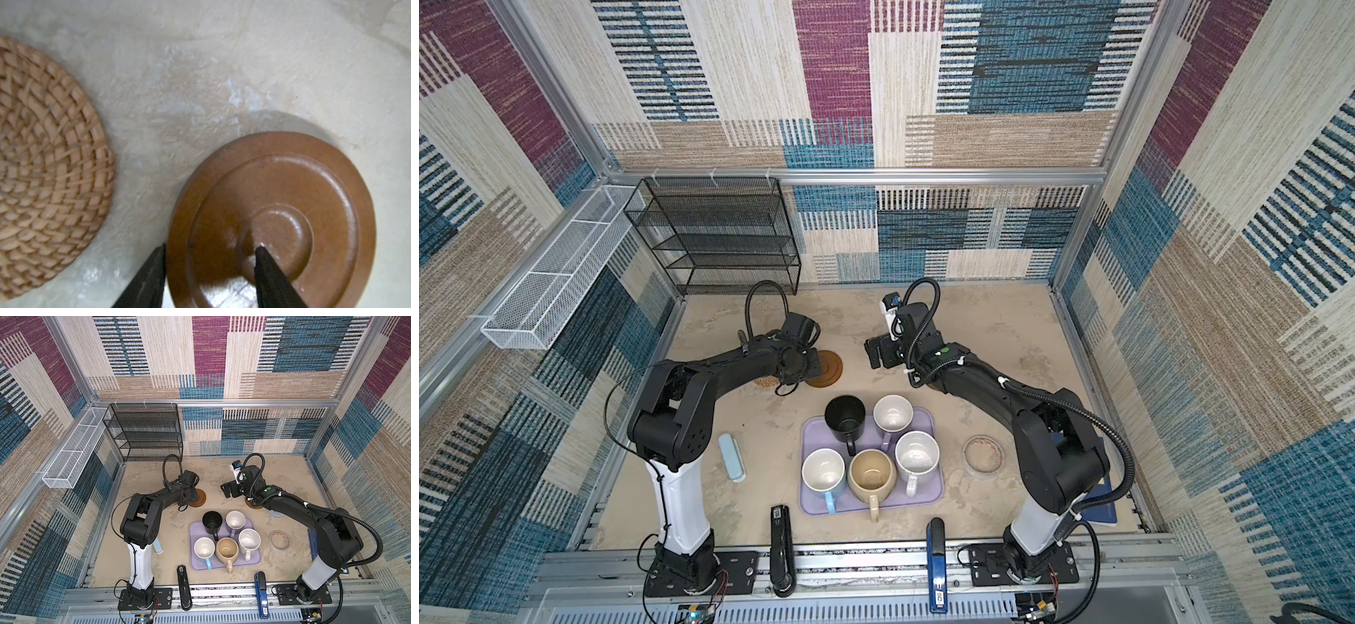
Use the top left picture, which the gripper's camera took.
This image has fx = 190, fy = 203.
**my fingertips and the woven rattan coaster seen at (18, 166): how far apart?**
0.092 meters.

